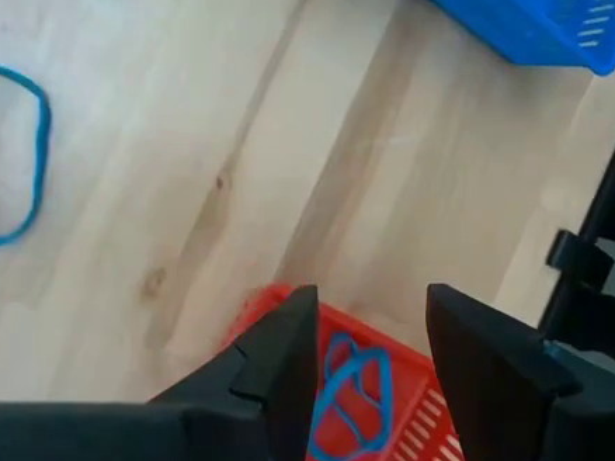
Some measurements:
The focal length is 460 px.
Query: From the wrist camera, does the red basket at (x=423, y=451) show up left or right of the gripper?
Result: Right!
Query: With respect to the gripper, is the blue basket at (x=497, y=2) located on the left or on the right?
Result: Pretty sure it's right.
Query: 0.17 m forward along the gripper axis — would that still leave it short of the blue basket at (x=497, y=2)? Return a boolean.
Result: false
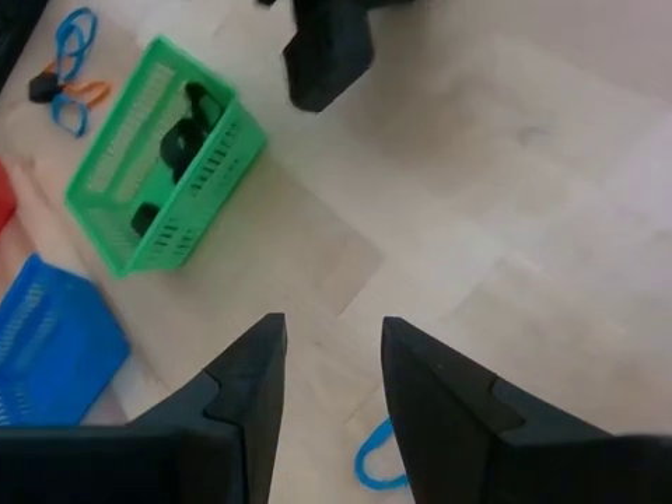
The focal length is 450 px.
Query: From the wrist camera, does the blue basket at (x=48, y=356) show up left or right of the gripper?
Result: Left!
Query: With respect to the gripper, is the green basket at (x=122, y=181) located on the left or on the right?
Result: Pretty sure it's left.
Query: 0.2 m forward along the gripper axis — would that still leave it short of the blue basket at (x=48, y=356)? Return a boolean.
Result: true
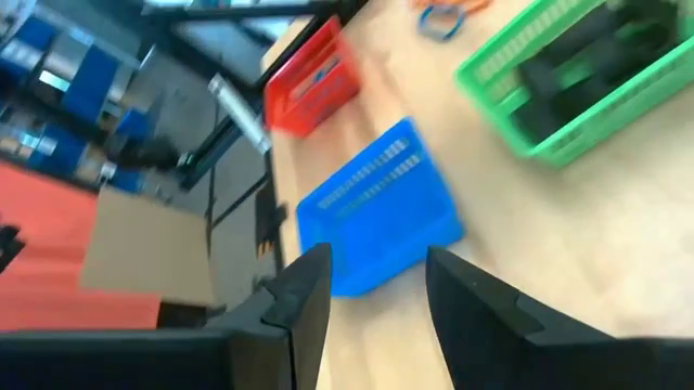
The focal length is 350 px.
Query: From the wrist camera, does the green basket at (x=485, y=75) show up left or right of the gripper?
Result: Right!
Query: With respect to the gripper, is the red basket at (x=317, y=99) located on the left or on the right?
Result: Pretty sure it's left.
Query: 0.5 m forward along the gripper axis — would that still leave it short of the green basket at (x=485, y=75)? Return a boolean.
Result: false
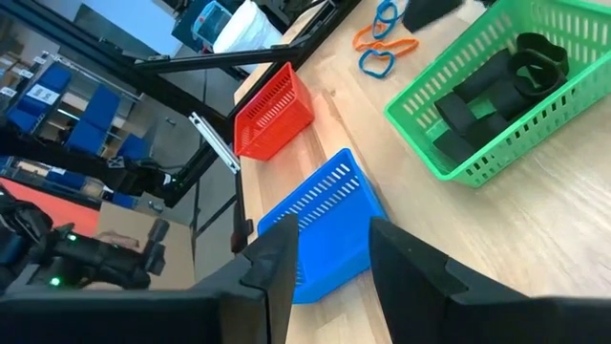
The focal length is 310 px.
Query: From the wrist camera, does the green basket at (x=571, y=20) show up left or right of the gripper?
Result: Right!
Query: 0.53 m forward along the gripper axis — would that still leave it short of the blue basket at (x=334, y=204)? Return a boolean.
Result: false
